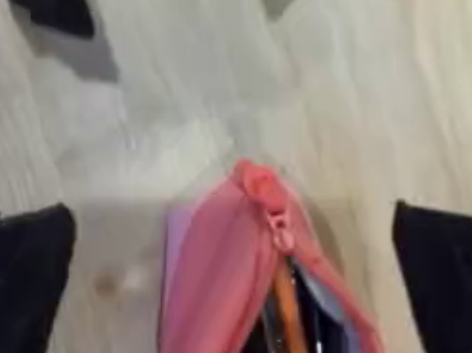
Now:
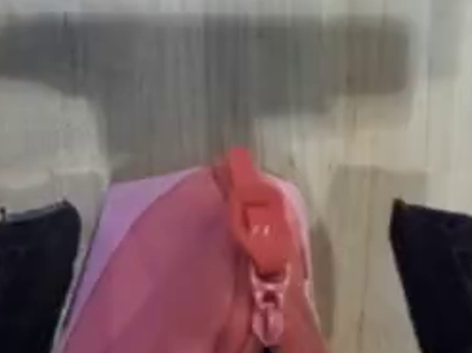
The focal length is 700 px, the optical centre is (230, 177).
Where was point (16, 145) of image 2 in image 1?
[103, 203]
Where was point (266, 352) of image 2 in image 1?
[288, 261]
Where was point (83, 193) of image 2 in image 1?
[153, 224]
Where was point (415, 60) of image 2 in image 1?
[345, 85]
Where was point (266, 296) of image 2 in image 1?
[278, 224]
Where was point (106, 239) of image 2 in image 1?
[175, 241]
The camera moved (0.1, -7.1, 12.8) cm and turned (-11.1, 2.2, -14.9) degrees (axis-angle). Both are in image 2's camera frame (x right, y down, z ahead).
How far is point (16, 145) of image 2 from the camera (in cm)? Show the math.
Same point in image 1: (103, 203)
Lens distortion: small
With the camera's turn undone = (103, 203) rotated by (11.1, -2.2, 14.9) degrees = (88, 29)
Shift in y = 29 − 145 = -116 px
Pixels from centre = 29 − 177 = -148 px
Depth = (focal length × move down − pixels from centre × move ahead) ÷ shift = (700 × (-7.1) − (-148) × 12.8) ÷ (-116) = (-4970 − (-1894.4)) ÷ (-116) = -3075.6 ÷ (-116) = 26.5 cm
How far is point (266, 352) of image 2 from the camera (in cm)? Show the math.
Same point in image 1: (288, 261)
Lens distortion: small
With the camera's turn undone = (288, 261) rotated by (11.1, -2.2, 14.9) degrees = (255, 135)
Shift in y = 135 − 352 = -217 px
Pixels from centre = 135 − 177 = -42 px
Depth = (focal length × move down − pixels from centre × move ahead) ÷ shift = (700 × (-7.1) − (-42) × 12.8) ÷ (-217) = (-4970 − (-537.6)) ÷ (-217) = -4432.4 ÷ (-217) = 20.4 cm
